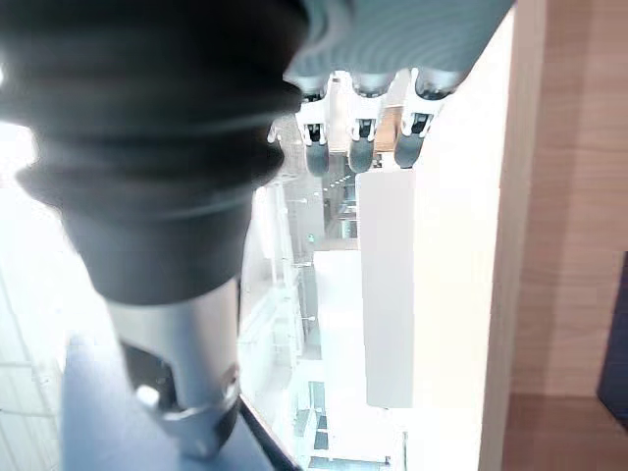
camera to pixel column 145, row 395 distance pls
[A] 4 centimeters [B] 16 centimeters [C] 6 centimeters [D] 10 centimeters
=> [D]
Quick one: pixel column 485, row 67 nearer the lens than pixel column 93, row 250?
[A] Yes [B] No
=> [B]
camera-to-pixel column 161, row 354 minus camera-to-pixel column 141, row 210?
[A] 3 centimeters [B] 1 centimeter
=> [A]
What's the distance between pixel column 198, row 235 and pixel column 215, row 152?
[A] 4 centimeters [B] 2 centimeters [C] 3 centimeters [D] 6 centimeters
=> [B]
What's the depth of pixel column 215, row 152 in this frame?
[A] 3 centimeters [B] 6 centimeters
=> [B]
